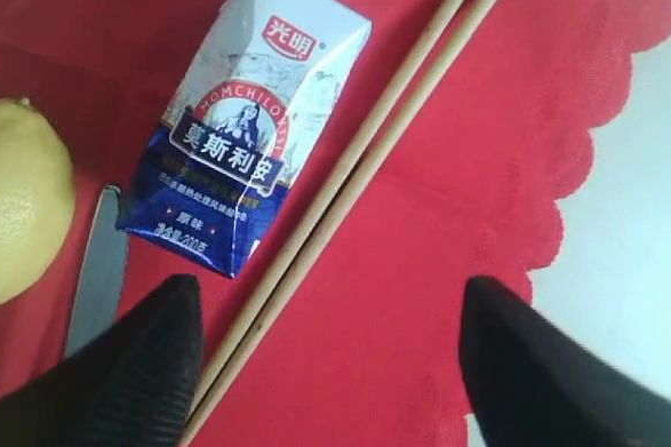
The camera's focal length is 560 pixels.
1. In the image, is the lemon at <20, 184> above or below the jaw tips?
Above.
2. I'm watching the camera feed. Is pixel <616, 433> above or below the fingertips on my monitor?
Below.
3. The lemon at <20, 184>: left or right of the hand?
Left.
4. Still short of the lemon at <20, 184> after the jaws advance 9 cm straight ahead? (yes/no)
No.
